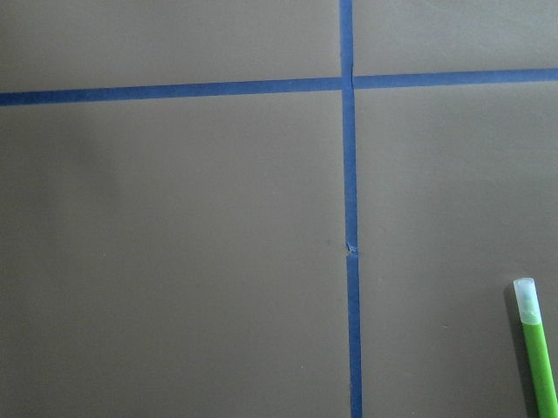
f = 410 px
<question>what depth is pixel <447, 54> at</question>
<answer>Approximately 12.7 inches</answer>
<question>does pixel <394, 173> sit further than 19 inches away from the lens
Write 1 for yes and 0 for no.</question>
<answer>0</answer>
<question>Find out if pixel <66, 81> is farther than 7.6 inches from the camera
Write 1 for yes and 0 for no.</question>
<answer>1</answer>
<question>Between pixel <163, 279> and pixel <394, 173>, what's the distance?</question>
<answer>Approximately 8.2 inches</answer>
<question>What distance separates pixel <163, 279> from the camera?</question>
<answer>Approximately 13.3 inches</answer>
